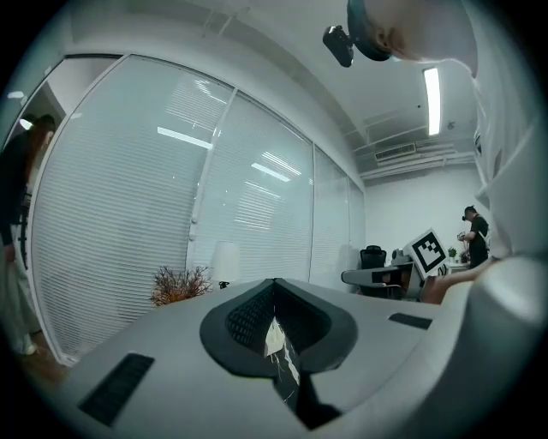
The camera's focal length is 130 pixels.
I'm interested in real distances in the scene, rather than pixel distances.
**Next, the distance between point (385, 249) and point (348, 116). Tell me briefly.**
~9 ft

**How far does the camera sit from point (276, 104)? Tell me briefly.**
I'd say 4 ft.

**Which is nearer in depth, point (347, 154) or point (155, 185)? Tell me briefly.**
Point (155, 185), I think.

